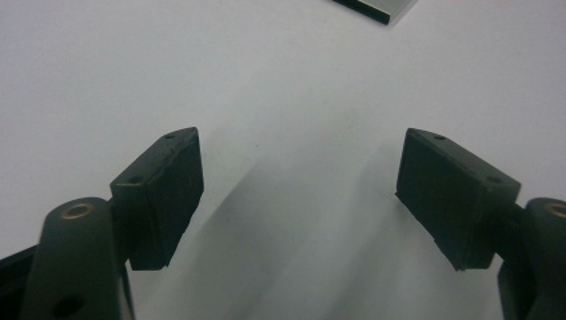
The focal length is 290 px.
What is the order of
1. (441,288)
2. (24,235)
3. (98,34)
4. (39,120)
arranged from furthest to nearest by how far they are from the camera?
(98,34) > (39,120) > (24,235) > (441,288)

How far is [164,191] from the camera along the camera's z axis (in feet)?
0.251

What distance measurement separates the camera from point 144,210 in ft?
0.229

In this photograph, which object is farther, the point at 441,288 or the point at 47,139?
the point at 47,139

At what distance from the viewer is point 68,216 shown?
6.5cm

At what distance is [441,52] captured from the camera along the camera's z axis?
0.446ft

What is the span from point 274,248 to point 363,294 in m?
0.033

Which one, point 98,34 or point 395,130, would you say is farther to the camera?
point 98,34

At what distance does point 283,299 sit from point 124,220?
0.184ft

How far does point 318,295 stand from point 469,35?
138 mm

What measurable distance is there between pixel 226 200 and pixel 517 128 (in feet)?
0.394

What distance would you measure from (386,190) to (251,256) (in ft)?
0.182

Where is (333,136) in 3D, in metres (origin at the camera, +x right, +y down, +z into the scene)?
(0.021, -0.010, 0.121)

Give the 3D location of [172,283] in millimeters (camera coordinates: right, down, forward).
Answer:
(-39, 43, 101)

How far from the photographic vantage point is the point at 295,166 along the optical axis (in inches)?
4.60

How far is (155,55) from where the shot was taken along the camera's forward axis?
15.1 centimetres

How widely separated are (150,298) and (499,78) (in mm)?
167

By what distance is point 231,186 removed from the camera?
116 millimetres

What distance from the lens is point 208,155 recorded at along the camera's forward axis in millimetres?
123

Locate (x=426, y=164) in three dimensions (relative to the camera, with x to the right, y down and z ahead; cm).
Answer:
(4.4, 0.1, 8.9)

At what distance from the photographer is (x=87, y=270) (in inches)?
2.05

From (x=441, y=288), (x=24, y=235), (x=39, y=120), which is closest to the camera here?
(x=441, y=288)
